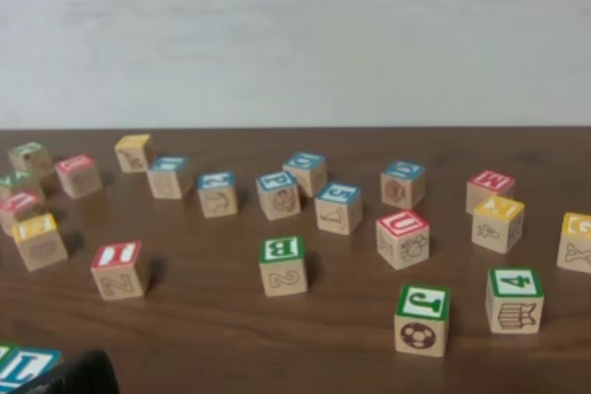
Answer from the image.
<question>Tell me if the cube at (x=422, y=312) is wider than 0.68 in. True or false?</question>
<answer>True.</answer>
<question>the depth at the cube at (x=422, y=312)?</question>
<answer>~12.2 in.</answer>
